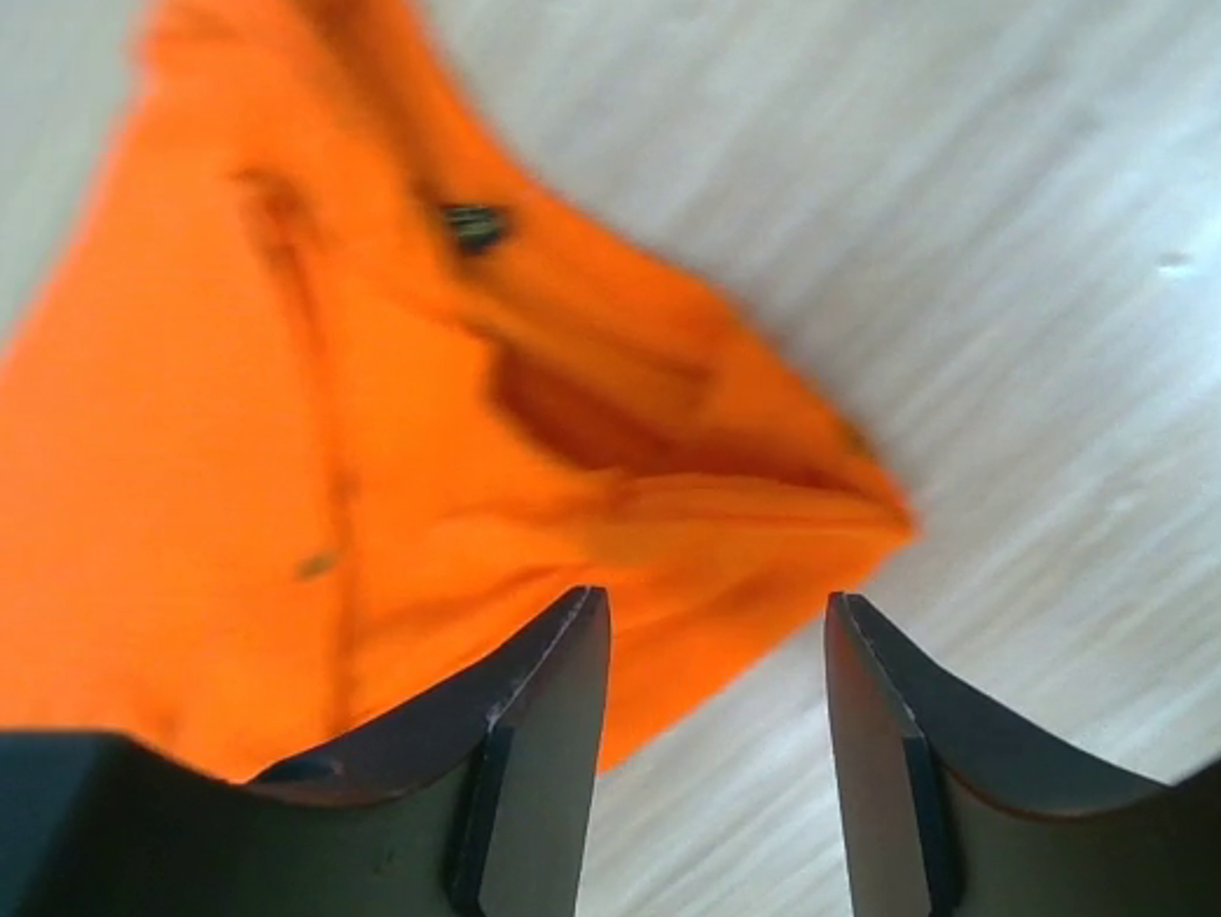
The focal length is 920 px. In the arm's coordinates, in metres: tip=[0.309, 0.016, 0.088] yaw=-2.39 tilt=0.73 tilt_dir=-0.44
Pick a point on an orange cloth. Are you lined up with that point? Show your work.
Orange cloth: at (300, 450)
Going straight down, the gripper lands at: (812, 526)
Gap right in the image ≈ -0.141 m
Gap up in the image ≈ 0.012 m
Image right, in the arm's axes = (cos(yaw), sin(yaw)) = (cos(-2.39), sin(-2.39)) = (-0.731, -0.683)
Image up, in the arm's axes = (-sin(yaw), cos(yaw)) = (0.683, -0.731)
Move = gap right * image right + gap up * image up = -0.141 * (-0.731, -0.683) + 0.012 * (0.683, -0.731) = (0.111, 0.088) m
New position = tip + move = (0.309, 0.016) + (0.111, 0.088) = (0.420, 0.104) m
Distance to move = sqrt(0.111^2 + 0.088^2) = 0.142 m
Lined up (within 0.02 m)? 0.142 >= 0.02, so no
